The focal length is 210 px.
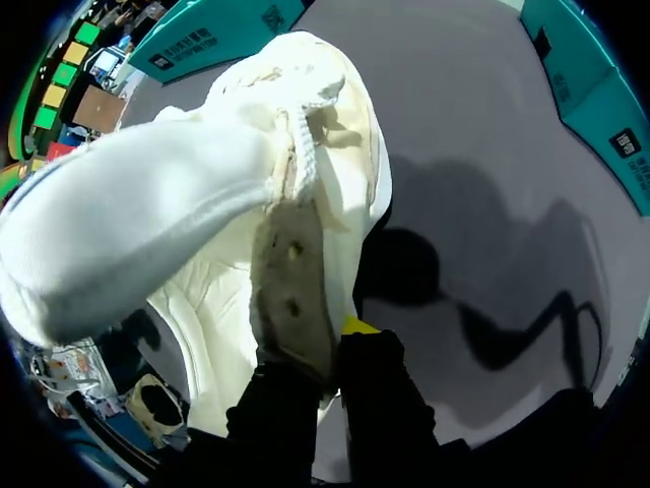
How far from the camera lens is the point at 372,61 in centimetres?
18.2

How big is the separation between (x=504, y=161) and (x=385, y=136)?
121 mm

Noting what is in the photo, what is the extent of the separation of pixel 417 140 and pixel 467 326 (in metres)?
0.17

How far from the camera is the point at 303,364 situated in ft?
0.22

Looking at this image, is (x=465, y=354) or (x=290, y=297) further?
(x=465, y=354)

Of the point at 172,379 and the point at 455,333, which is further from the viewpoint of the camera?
the point at 172,379

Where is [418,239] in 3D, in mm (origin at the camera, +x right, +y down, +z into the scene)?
(74, 4, 168)

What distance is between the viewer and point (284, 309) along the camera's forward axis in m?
0.07

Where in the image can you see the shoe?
(174, 194)

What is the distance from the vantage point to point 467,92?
15.4 centimetres

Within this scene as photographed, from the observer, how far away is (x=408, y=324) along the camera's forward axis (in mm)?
166

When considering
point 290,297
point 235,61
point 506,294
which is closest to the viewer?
point 290,297

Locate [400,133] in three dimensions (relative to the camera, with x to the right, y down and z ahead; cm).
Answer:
(6.5, -9.2, 17.4)

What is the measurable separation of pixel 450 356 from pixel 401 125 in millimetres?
219

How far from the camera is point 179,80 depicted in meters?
0.29

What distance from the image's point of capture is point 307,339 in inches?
2.71

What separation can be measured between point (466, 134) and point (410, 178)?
0.250ft

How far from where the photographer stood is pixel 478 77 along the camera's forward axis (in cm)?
14.9
